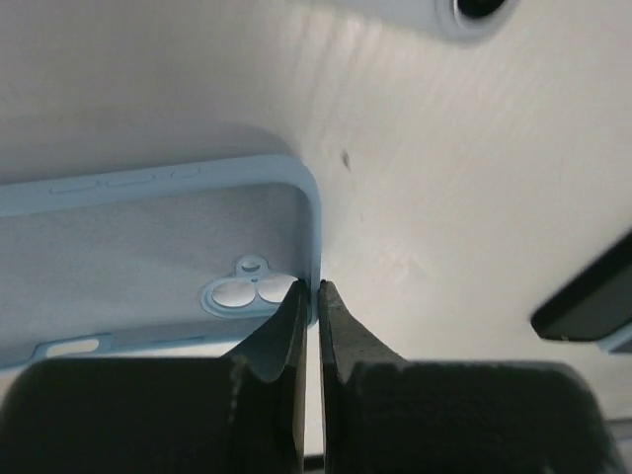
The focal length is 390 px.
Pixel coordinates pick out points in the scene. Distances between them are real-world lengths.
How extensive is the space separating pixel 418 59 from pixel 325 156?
0.038m

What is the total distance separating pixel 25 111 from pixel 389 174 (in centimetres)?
10.3

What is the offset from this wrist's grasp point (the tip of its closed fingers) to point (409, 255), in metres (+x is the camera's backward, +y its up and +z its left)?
(-0.017, 0.012, -0.041)

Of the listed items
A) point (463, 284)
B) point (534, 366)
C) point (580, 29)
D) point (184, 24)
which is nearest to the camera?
point (534, 366)

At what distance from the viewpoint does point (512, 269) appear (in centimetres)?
19.3

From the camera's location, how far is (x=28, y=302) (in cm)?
13.3

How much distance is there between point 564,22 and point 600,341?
267mm

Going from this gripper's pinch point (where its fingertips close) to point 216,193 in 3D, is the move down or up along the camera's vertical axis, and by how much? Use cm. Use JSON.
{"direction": "up", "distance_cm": 3.2}

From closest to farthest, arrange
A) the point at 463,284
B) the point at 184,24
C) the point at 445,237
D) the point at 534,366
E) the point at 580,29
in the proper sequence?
the point at 534,366 → the point at 184,24 → the point at 580,29 → the point at 445,237 → the point at 463,284

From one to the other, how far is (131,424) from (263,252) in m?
0.105

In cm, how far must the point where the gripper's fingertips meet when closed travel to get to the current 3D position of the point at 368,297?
4.2

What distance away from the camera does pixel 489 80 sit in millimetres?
115

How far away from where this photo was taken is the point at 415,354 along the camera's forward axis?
23.7 cm

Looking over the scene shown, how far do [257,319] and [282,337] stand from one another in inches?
2.76

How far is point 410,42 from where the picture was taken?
10.2 centimetres

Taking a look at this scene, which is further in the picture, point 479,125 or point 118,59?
point 479,125

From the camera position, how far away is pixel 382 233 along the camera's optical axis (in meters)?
0.153

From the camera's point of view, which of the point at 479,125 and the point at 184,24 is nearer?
the point at 184,24

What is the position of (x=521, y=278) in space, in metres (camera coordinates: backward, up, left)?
(-0.203, -0.019, -0.107)

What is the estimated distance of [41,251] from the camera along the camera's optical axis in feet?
0.389

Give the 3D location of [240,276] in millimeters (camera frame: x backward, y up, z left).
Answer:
(-142, -12, 29)

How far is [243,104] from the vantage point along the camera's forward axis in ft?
0.339

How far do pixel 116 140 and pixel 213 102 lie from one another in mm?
28

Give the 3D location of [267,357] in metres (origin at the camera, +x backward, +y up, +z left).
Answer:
(-0.076, -0.023, 0.010)

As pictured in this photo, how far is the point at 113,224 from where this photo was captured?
11.6 cm

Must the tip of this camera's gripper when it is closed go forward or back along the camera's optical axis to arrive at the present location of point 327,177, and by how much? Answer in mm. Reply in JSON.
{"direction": "back", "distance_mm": 22}

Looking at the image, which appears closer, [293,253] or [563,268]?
[293,253]
